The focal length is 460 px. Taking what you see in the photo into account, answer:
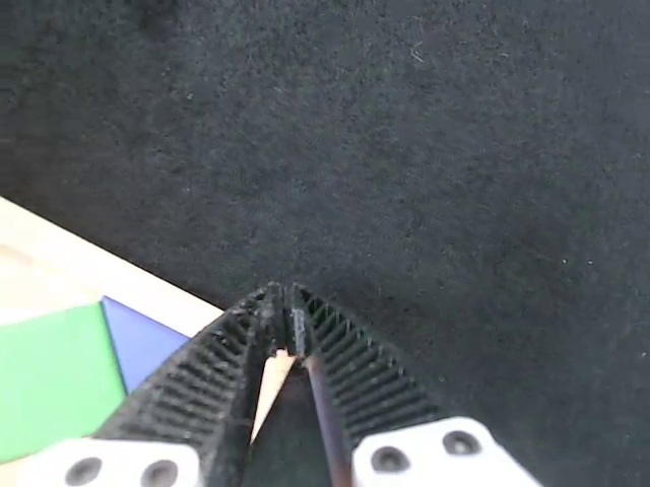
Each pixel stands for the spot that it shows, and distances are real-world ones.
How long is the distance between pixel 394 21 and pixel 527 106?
0.195 ft

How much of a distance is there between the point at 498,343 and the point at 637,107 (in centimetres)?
11.2

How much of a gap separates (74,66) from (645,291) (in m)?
0.220

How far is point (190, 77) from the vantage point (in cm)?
15.2

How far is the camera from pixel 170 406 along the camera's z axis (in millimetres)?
87

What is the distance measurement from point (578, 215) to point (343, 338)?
0.120m

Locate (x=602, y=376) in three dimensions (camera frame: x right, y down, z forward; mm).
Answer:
(106, 52, 172)

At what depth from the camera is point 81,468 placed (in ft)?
0.241

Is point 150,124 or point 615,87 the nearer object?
point 150,124

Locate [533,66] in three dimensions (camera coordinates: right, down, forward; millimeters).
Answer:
(82, -65, 177)

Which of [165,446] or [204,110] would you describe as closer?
[165,446]

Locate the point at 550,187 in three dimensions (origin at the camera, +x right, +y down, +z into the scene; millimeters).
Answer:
(87, -19, 175)

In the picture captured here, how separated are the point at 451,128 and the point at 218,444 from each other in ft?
0.439

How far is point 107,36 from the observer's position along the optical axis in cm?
14.8

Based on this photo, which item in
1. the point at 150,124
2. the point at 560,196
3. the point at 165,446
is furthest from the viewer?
the point at 560,196

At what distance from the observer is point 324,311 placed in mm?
118

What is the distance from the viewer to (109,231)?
0.143m

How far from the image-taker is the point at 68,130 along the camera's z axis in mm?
144

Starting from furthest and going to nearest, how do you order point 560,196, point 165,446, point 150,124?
point 560,196
point 150,124
point 165,446

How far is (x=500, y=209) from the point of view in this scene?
17.0 centimetres

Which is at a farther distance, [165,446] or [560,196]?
[560,196]

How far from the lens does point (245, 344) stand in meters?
0.106
